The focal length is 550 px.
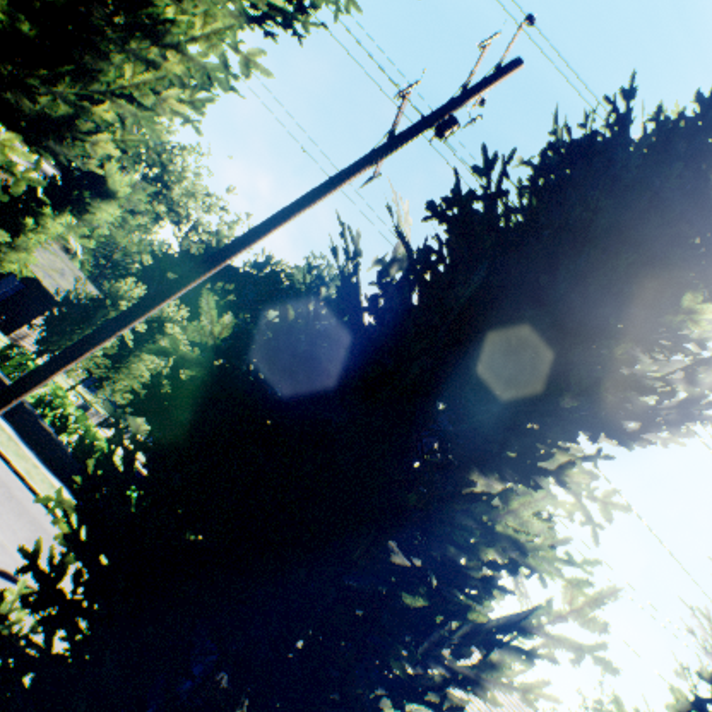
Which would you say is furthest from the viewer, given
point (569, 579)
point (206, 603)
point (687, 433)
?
point (687, 433)

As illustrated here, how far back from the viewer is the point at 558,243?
3969 mm

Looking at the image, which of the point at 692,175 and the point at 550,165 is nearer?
the point at 692,175

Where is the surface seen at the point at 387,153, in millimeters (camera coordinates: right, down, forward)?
(508, -3077, 8306)

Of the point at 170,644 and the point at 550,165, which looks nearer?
the point at 170,644

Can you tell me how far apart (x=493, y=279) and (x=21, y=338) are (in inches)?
1507

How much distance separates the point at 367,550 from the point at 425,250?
2784 mm

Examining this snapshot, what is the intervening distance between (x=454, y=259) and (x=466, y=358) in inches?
35.4

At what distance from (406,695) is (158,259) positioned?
79.4m

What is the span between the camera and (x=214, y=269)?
24.3 ft

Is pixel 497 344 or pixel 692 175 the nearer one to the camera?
pixel 497 344

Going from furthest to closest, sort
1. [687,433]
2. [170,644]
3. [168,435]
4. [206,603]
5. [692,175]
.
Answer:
[692,175]
[687,433]
[170,644]
[168,435]
[206,603]

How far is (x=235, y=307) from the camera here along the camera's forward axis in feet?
255

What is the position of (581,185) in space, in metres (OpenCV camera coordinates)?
(2.10, -1.59, 4.88)

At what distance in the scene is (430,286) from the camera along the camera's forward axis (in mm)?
4000

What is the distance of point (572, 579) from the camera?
4233mm

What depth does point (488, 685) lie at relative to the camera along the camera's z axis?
3713 millimetres

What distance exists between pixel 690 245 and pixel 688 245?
29mm

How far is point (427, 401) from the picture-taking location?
499 centimetres

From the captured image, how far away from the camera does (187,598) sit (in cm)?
332

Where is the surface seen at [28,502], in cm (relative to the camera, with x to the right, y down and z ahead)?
(-853, 386, 1564)

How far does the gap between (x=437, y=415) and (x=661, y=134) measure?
3522mm

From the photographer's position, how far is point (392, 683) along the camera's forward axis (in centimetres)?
392
